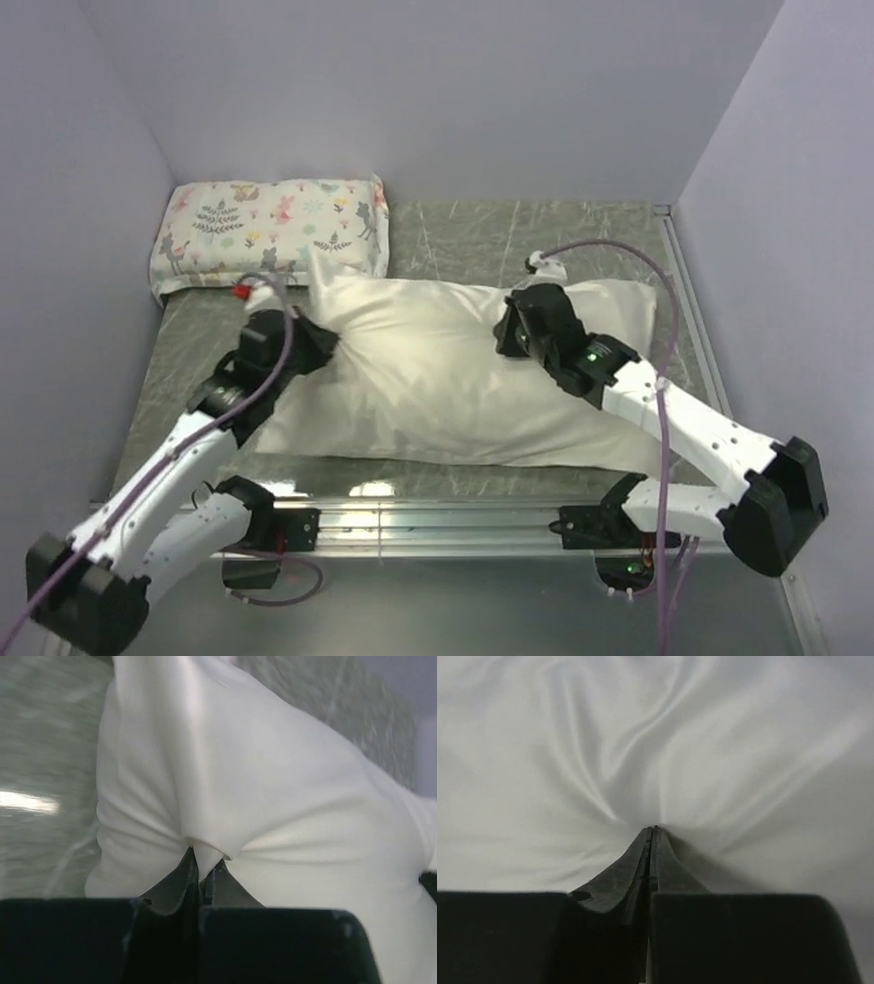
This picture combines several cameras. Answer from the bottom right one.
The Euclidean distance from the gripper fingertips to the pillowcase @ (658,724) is 57 mm.
